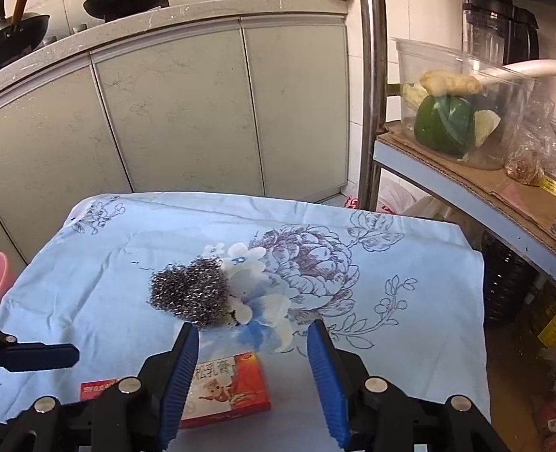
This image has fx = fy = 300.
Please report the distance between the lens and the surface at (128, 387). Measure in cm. around 6.9 centimetres
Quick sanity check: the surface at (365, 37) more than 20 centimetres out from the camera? yep
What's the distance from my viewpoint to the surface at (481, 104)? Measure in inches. around 11.9 inches
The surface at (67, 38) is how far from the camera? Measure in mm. around 442 millimetres
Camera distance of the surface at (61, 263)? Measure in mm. around 298 millimetres
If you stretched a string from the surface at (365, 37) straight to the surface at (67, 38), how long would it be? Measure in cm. around 60.8 centimetres
